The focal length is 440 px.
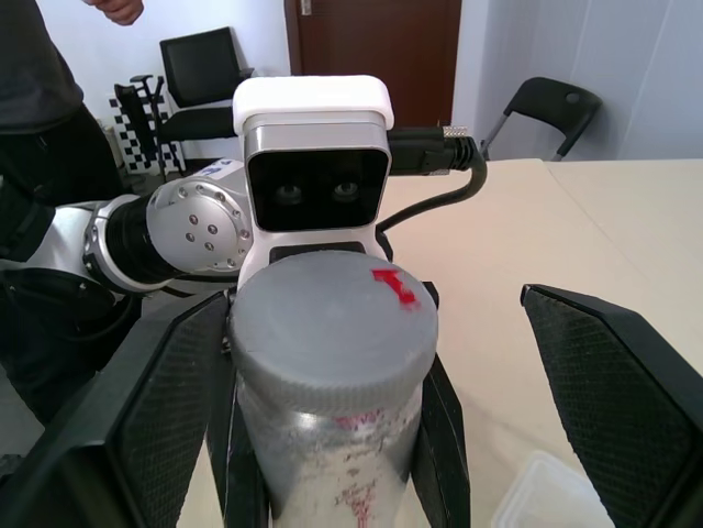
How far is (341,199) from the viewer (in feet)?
0.424

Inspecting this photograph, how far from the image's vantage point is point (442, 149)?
0.138 meters

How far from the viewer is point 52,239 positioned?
26.7 cm

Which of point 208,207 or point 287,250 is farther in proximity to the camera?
point 208,207

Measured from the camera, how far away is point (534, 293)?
0.316 feet

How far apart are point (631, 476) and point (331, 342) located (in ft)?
0.171

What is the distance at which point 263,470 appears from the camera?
0.303 ft

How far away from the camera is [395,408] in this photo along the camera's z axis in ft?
0.273

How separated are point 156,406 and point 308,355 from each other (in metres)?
0.026

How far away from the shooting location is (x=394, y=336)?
82mm

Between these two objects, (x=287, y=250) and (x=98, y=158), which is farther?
(x=98, y=158)

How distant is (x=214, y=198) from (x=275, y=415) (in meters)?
0.162

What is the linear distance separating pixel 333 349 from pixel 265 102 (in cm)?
6.9

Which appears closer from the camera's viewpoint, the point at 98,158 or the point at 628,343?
the point at 628,343

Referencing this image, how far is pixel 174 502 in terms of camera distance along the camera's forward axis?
0.222 ft

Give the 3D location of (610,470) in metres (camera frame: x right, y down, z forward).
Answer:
(0.044, 0.035, 0.071)

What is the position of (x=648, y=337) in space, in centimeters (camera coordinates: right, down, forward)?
(5.0, 1.3, 7.0)

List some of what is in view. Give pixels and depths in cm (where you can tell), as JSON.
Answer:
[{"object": "round grey-silver lid", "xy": [332, 319], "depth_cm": 8.5}, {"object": "clear plastic box", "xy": [544, 496]}]
